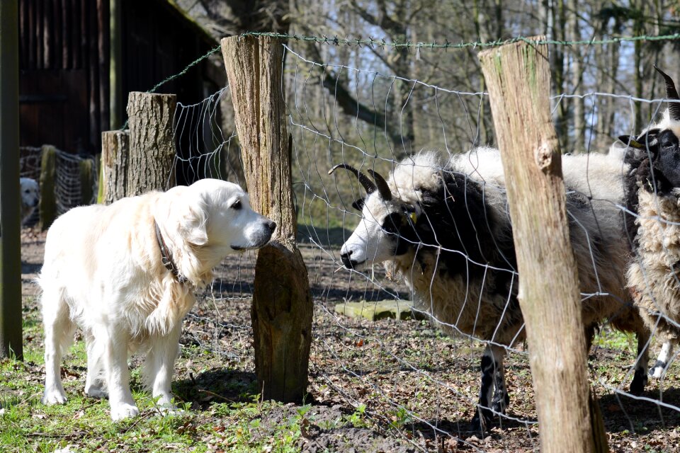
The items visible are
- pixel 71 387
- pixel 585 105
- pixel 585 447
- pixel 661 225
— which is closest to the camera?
pixel 585 447

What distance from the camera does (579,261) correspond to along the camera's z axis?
4.24m

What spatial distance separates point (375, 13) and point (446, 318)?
627 inches

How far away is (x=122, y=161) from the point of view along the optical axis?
6.35 metres

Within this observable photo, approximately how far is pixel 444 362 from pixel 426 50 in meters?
16.6

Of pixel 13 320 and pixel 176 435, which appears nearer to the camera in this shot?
pixel 176 435

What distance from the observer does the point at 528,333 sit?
2361mm

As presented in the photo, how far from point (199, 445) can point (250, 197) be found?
1528mm

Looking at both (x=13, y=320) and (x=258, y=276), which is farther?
(x=13, y=320)

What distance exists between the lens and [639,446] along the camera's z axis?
3869 millimetres

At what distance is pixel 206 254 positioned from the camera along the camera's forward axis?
4203mm

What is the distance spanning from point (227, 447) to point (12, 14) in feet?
13.2

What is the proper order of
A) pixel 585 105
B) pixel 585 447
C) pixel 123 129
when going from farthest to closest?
1. pixel 585 105
2. pixel 123 129
3. pixel 585 447

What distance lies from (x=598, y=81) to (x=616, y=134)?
1751mm

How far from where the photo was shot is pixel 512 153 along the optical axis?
236cm

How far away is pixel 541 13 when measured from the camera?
18.8 m

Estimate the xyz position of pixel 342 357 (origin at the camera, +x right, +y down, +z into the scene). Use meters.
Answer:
(0.02, 1.12, 5.79)

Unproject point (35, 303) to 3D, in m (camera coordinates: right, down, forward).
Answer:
(-3.71, 0.94, 8.19)

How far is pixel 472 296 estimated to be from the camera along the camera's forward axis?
14.1 feet

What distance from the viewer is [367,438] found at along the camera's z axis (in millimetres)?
3479

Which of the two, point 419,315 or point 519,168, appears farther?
point 419,315

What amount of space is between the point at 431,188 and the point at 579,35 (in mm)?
16429

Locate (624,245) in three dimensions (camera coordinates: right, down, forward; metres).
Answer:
(1.78, 0.12, 4.22)
